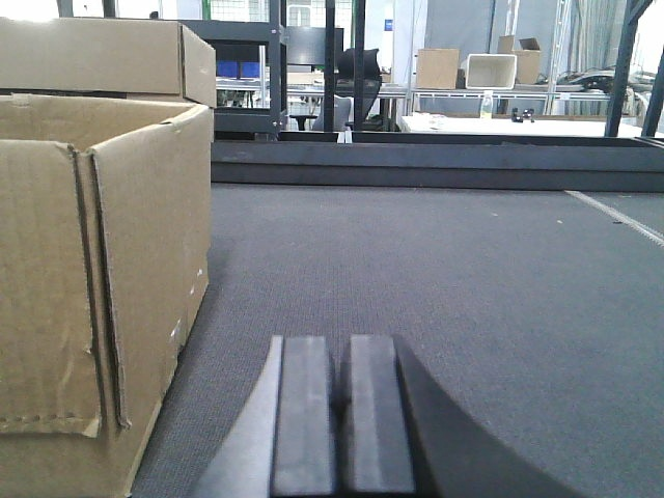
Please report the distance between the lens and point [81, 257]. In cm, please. around 23.0 centimeters
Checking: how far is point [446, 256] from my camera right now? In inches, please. around 25.1 inches
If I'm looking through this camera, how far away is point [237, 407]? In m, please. around 0.354 meters
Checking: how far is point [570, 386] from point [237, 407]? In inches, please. around 9.6 inches
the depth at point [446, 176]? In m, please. around 0.982 meters
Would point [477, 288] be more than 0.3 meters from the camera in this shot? yes
